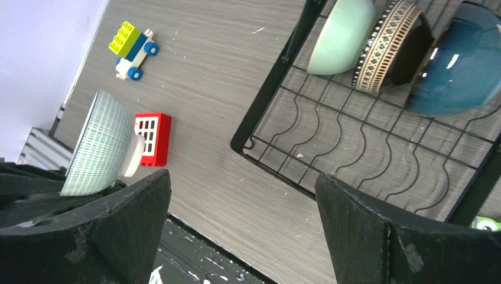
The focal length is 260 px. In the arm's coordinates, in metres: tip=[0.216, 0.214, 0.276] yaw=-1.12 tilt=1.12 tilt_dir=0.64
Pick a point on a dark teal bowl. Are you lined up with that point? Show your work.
Dark teal bowl: at (455, 65)
Where the gripper would land, going straight down: (309, 190)
Error right in the image: about 0.161 m
Error up in the image: about 0.109 m
Image right, in the arm's axes = (cos(yaw), sin(yaw)) = (cos(-1.12), sin(-1.12)) = (0.436, -0.900)
Image up, in the arm's axes = (-sin(yaw), cos(yaw)) = (0.900, 0.436)
Move = error right * image right + error up * image up = 0.161 * (0.436, -0.900) + 0.109 * (0.900, 0.436) = (0.168, -0.097) m
New position = tip + move = (0.216, 0.214) + (0.168, -0.097) = (0.384, 0.117) m
Distance to move = sqrt(0.168^2 + (-0.097)^2) = 0.194 m
Lined up (within 0.02 m)? 0.194 >= 0.02, so no
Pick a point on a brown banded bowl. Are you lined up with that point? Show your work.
Brown banded bowl: at (390, 47)
Where the gripper would land, going straight down: (309, 190)
Error right in the image: about 0.110 m
Error up in the image: about 0.143 m
Image right, in the arm's axes = (cos(yaw), sin(yaw)) = (cos(-1.12), sin(-1.12)) = (0.436, -0.900)
Image up, in the arm's axes = (-sin(yaw), cos(yaw)) = (0.900, 0.436)
Move = error right * image right + error up * image up = 0.110 * (0.436, -0.900) + 0.143 * (0.900, 0.436) = (0.177, -0.037) m
New position = tip + move = (0.216, 0.214) + (0.177, -0.037) = (0.393, 0.177) m
Distance to move = sqrt(0.177^2 + (-0.037)^2) = 0.181 m
Lined up (within 0.02 m)? 0.181 >= 0.02, so no
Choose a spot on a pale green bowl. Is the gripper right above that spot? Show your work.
Pale green bowl: at (340, 35)
Where the gripper would land, going straight down: (309, 190)
Error right in the image: about 0.062 m
Error up in the image: about 0.168 m
Image right, in the arm's axes = (cos(yaw), sin(yaw)) = (cos(-1.12), sin(-1.12)) = (0.436, -0.900)
Image up, in the arm's axes = (-sin(yaw), cos(yaw)) = (0.900, 0.436)
Move = error right * image right + error up * image up = 0.062 * (0.436, -0.900) + 0.168 * (0.900, 0.436) = (0.178, 0.017) m
New position = tip + move = (0.216, 0.214) + (0.178, 0.017) = (0.394, 0.231) m
Distance to move = sqrt(0.178^2 + 0.017^2) = 0.179 m
Lined up (within 0.02 m)? 0.179 >= 0.02, so no
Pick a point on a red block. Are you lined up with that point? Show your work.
Red block: at (152, 139)
Where the gripper would land, going straight down: (309, 190)
Error right in the image: about -0.275 m
Error up in the image: about 0.098 m
Image right, in the arm's axes = (cos(yaw), sin(yaw)) = (cos(-1.12), sin(-1.12)) = (0.436, -0.900)
Image up, in the arm's axes = (-sin(yaw), cos(yaw)) = (0.900, 0.436)
Move = error right * image right + error up * image up = -0.275 * (0.436, -0.900) + 0.098 * (0.900, 0.436) = (-0.032, 0.290) m
New position = tip + move = (0.216, 0.214) + (-0.032, 0.290) = (0.184, 0.504) m
Distance to move = sqrt((-0.032)^2 + 0.290^2) = 0.292 m
Lined up (within 0.02 m)? 0.292 >= 0.02, so no
